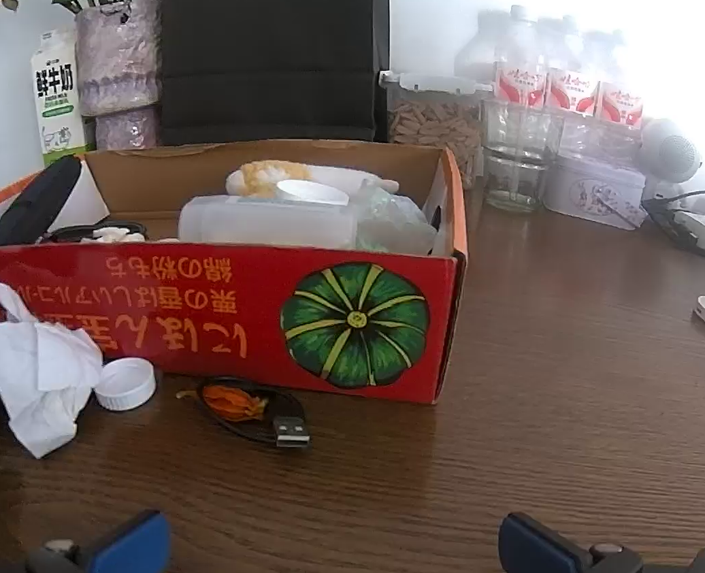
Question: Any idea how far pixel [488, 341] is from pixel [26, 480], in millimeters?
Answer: ~240 millimeters

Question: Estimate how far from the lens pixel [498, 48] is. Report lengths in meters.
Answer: It's roughly 0.546 meters from the lens.

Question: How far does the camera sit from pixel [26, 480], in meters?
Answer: That's 0.168 meters.

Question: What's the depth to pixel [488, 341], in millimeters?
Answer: Its depth is about 270 millimeters.

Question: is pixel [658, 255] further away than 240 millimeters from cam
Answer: Yes.

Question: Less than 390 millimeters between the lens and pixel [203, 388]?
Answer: Yes.

